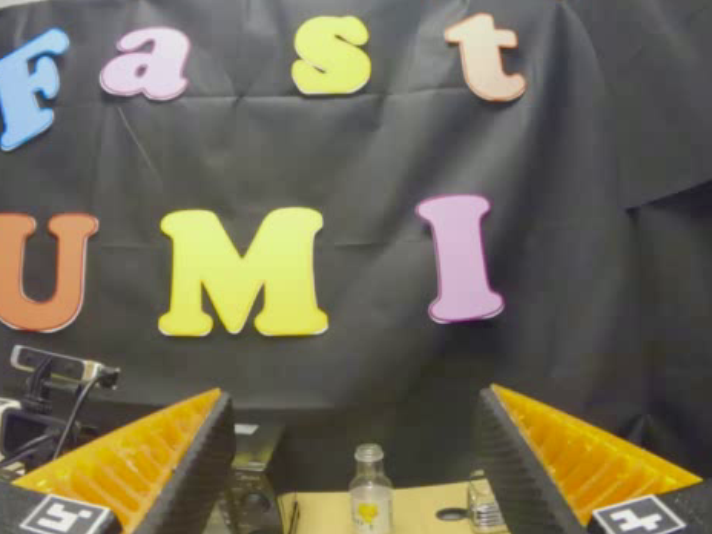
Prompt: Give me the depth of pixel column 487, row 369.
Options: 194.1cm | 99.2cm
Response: 99.2cm

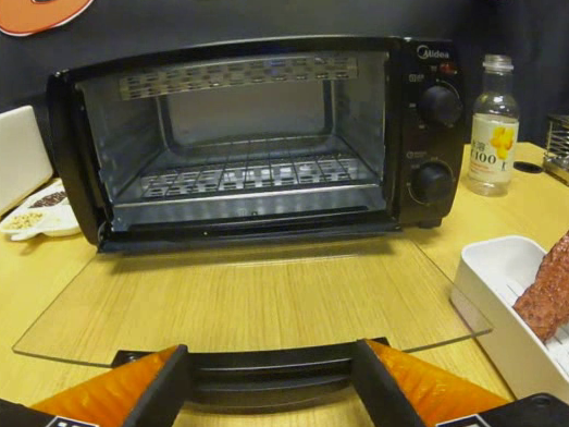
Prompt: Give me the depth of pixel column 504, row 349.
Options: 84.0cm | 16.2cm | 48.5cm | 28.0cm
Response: 16.2cm

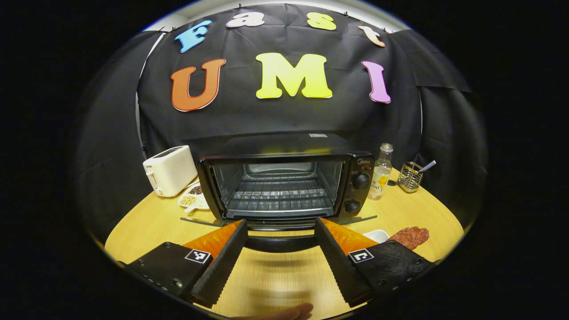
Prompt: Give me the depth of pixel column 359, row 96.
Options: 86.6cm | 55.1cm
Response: 55.1cm

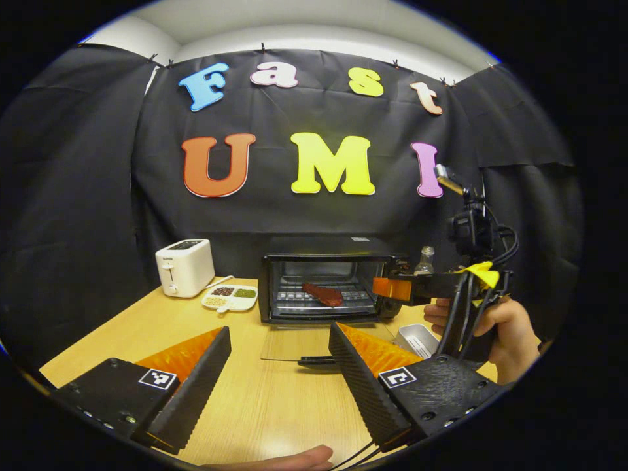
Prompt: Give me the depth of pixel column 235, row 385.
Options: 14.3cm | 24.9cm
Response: 24.9cm

